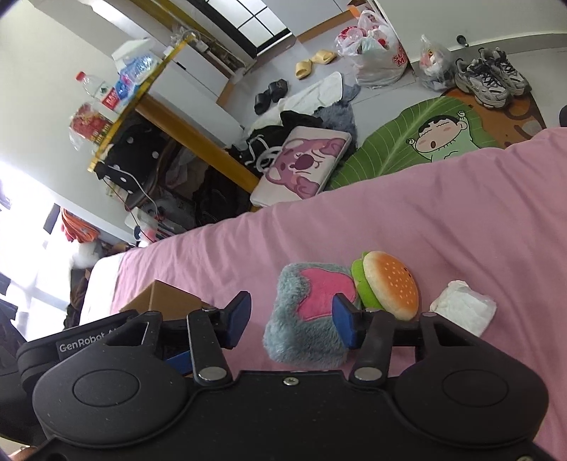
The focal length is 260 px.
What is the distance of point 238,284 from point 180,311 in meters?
0.078

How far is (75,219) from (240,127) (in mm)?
1373

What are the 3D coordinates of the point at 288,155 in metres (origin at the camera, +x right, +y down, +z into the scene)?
(-0.014, -0.290, 0.932)

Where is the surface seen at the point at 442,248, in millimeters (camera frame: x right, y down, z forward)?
(110, 10, 172)

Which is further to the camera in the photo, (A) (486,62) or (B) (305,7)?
(B) (305,7)

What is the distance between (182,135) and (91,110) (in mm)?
323

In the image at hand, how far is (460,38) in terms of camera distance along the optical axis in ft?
2.019

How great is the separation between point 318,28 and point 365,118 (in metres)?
1.334

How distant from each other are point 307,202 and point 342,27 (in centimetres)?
190.8

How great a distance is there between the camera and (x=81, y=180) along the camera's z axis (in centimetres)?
106.0

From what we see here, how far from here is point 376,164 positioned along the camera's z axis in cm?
79.1

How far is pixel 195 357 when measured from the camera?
63mm

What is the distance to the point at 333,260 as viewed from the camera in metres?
0.232

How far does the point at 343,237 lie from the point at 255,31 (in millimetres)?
2728

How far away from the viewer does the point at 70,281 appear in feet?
5.607

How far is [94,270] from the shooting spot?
0.944 meters

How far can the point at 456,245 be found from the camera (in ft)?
0.542

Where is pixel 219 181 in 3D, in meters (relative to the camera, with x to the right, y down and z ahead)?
(-0.316, -0.236, 1.107)

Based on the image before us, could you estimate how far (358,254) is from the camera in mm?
218

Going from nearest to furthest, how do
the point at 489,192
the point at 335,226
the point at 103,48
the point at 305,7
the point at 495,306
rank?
the point at 495,306, the point at 489,192, the point at 335,226, the point at 103,48, the point at 305,7

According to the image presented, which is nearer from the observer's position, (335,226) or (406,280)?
(406,280)

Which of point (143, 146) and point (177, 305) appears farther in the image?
point (143, 146)

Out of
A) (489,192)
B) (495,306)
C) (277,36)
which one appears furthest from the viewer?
(277,36)
